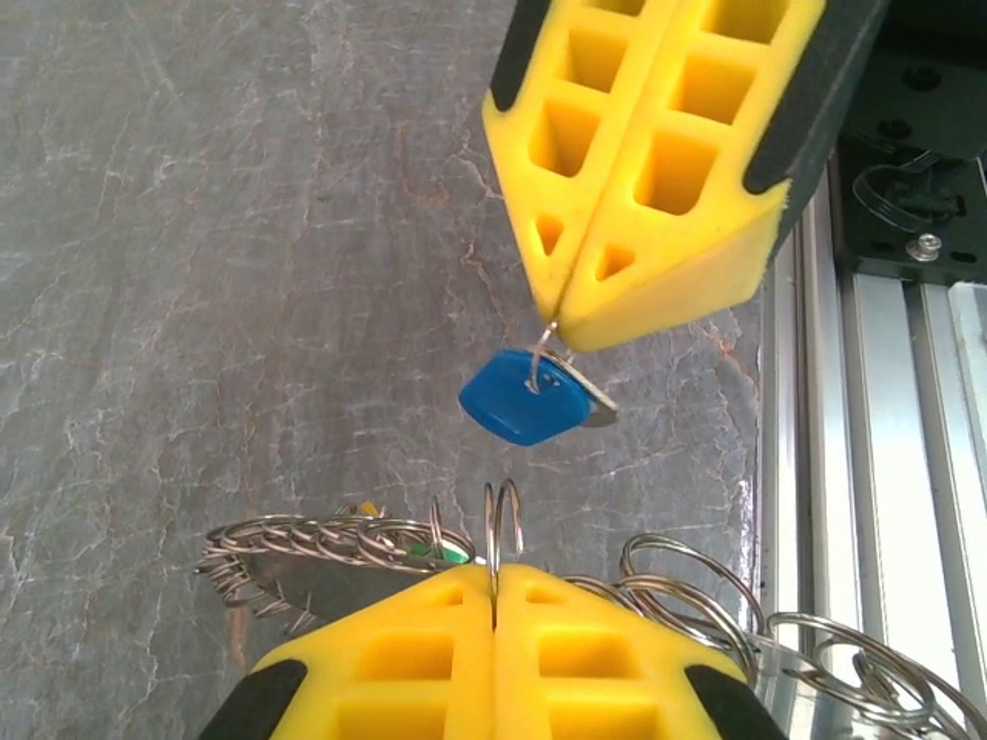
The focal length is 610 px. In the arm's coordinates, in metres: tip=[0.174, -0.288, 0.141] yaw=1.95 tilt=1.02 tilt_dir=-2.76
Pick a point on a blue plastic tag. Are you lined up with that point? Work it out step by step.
Blue plastic tag: pixel (522, 401)
Spot straight below the gripper: (503, 684)
Offset right in the image ≈ 0.006 m
Offset up in the image ≈ 0.035 m
Image right, in the arm's axes = (cos(yaw), sin(yaw)) = (cos(1.95), sin(1.95)) = (-0.370, 0.929)
Image up, in the arm's axes = (-sin(yaw), cos(yaw)) = (-0.929, -0.370)
Move = offset right × image right + offset up × image up = 0.006 × (-0.370, 0.929) + 0.035 × (-0.929, -0.370) = (-0.035, -0.007) m
New position = tip + move = (0.174, -0.288) + (-0.035, -0.007) = (0.139, -0.295) m
Distance to move = √((-0.035)² + (-0.007)²) = 0.036 m
Lined up (within 0.02 m)? 0.036 ≥ 0.02, so no
